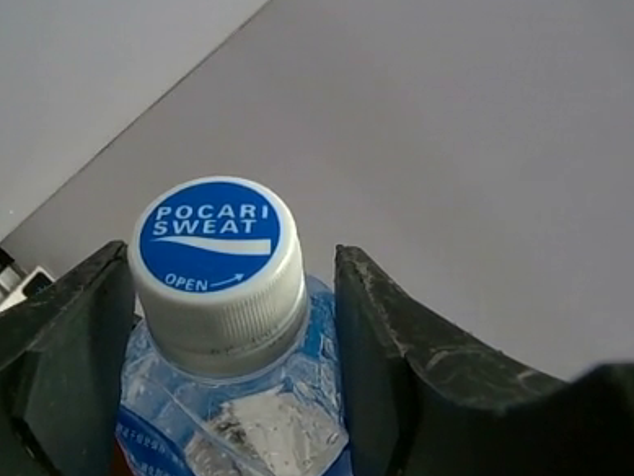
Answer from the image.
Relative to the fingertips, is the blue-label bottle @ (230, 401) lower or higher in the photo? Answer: lower
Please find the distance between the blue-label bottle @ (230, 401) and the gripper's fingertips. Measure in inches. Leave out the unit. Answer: 1.3
